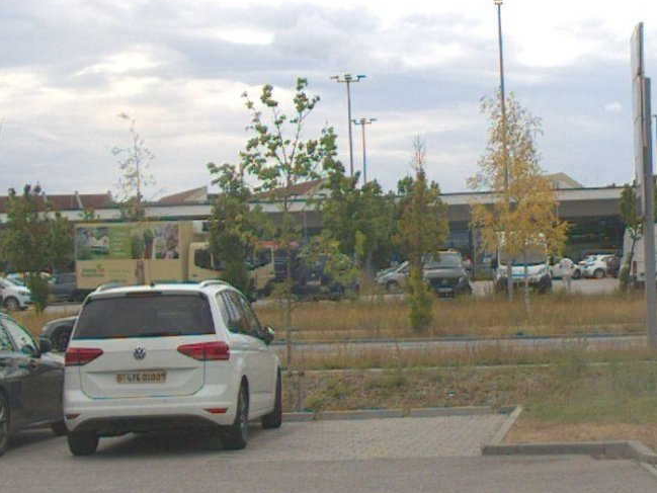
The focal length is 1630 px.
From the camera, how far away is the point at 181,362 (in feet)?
52.4

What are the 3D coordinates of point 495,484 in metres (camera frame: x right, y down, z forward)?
(1.27, 1.72, 12.36)

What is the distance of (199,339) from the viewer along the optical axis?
1600cm

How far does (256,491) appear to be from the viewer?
12.5 m

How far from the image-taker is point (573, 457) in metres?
14.2

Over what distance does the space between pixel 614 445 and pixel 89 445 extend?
5.31 meters

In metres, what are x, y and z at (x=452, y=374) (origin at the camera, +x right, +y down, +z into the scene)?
(2.13, 2.09, 28.00)

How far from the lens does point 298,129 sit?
24588 mm

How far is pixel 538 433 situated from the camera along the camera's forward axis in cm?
1611

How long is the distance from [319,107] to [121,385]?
30.9 feet

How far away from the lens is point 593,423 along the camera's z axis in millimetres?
16673

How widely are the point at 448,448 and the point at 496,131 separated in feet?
127

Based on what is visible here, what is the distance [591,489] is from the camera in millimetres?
11889

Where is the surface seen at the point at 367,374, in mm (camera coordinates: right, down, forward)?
(687, 2107, 28315)

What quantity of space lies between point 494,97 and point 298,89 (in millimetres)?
30022

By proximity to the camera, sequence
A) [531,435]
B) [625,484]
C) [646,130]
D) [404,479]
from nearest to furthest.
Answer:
[625,484]
[404,479]
[531,435]
[646,130]

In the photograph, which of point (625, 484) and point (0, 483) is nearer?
point (625, 484)

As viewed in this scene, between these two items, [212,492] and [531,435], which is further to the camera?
[531,435]

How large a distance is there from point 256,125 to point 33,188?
1559 inches

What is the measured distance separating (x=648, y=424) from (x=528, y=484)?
13.6ft

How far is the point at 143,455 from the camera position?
16.3m

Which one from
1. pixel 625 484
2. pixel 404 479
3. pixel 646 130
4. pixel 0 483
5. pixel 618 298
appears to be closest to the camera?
pixel 625 484

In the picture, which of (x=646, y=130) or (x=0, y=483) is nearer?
(x=0, y=483)
